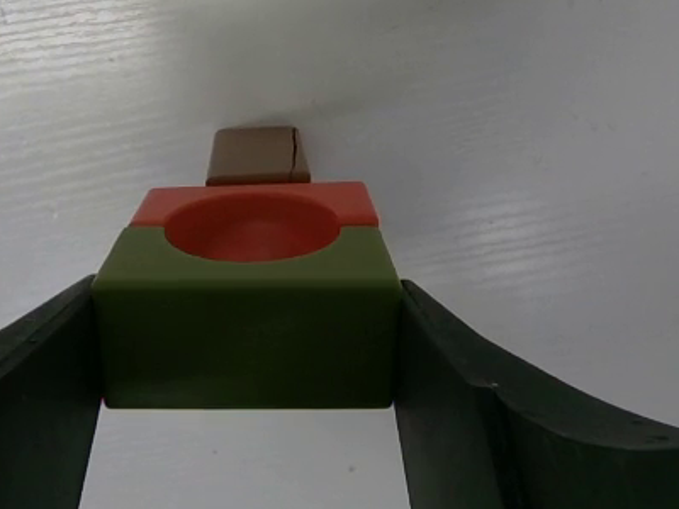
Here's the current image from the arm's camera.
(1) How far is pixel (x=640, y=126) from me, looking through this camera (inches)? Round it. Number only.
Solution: 10
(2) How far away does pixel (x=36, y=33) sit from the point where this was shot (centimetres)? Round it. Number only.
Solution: 21
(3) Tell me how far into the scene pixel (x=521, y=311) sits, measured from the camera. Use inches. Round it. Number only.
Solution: 11
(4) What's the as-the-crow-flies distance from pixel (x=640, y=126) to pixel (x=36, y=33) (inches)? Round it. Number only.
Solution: 9
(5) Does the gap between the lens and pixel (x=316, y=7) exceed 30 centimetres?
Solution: No
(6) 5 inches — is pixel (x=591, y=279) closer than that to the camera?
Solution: No
